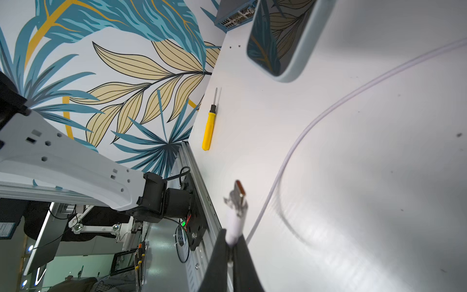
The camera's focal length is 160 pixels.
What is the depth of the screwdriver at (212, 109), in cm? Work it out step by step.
Physical span ≈ 16.0 cm
Opposite edges: (205, 150), (217, 88)
Span in the image = √((217 - 205)² + (150 - 88)²) = 63 px
Depth = focal length × physical span / span in the image = 160 × 16.0 / 63 = 40.6 cm
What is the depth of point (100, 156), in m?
0.24
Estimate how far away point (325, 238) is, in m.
0.15
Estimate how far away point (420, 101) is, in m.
0.12
